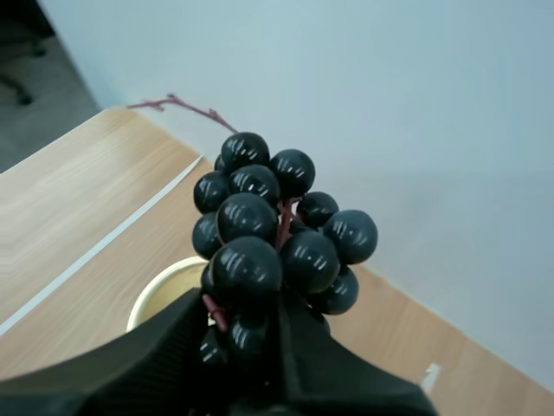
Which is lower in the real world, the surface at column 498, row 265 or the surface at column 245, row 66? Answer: the surface at column 498, row 265
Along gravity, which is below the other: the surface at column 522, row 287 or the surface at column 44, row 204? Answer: the surface at column 44, row 204
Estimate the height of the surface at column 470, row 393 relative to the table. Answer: about 0.0 in
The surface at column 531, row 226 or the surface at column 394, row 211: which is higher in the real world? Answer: the surface at column 531, row 226
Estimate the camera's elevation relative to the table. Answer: about 17.4 in
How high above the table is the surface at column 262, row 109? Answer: about 7.0 in
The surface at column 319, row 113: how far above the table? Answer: about 8.5 in
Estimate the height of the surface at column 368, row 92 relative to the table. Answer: about 10.4 in
